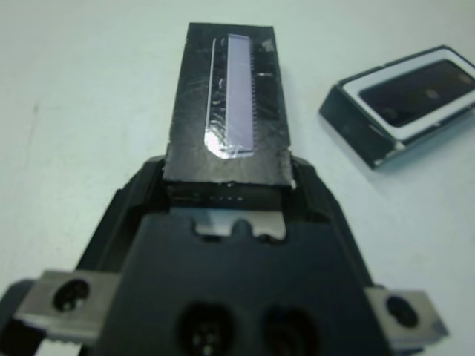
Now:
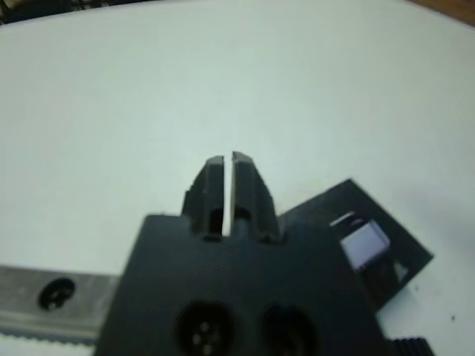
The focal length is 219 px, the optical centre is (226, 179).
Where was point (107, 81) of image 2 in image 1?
out of view
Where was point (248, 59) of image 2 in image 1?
out of view
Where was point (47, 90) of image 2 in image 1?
out of view
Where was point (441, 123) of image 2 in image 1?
out of view
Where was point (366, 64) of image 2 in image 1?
out of view
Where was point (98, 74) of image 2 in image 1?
out of view
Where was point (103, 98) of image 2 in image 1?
out of view
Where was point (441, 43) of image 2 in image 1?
out of view
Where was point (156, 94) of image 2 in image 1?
out of view
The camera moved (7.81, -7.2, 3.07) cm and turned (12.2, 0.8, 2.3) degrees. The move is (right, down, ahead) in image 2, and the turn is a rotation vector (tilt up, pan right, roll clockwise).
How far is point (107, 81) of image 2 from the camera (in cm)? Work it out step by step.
Same point in image 1: out of view, so can't triangulate
Estimated depth ≈ 25.9 cm
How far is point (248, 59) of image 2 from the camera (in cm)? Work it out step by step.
Same point in image 1: out of view, so can't triangulate
Estimated depth ≈ 30.5 cm
